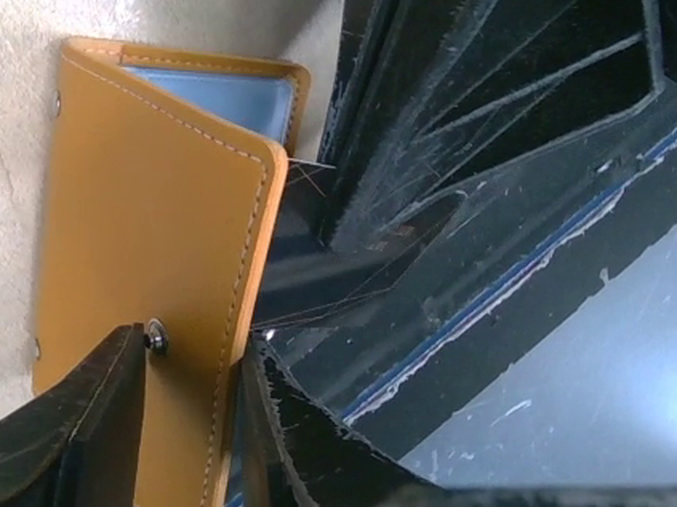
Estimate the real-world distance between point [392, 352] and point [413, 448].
6.1 centimetres.
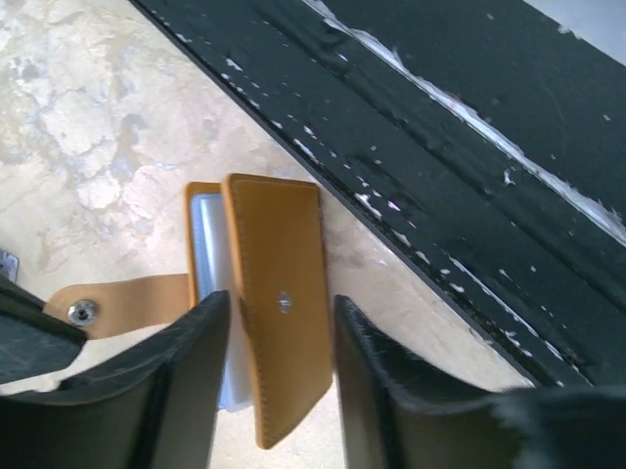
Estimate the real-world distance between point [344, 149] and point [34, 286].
27.9 centimetres.
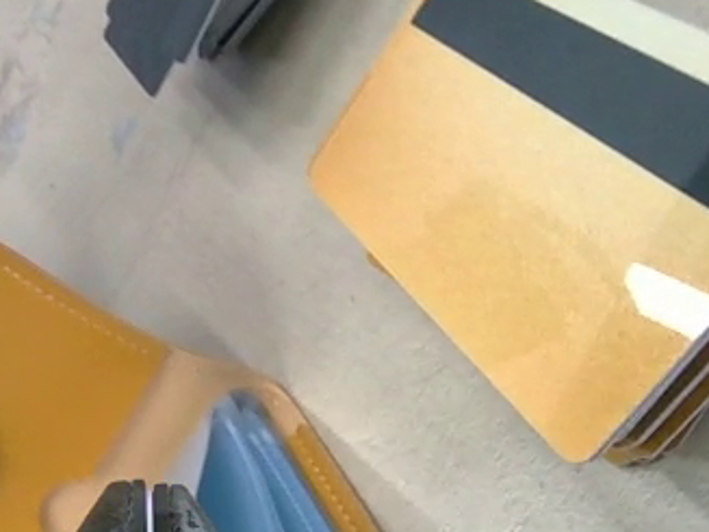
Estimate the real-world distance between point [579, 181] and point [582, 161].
0.3 centimetres.
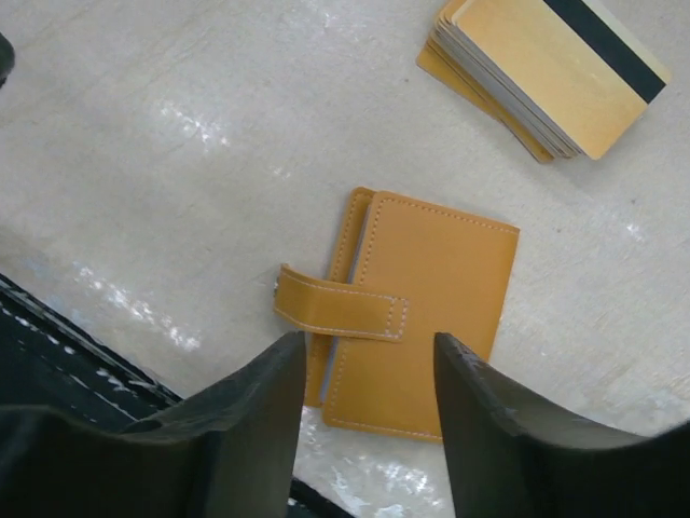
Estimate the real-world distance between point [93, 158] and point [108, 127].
1.6 centimetres.
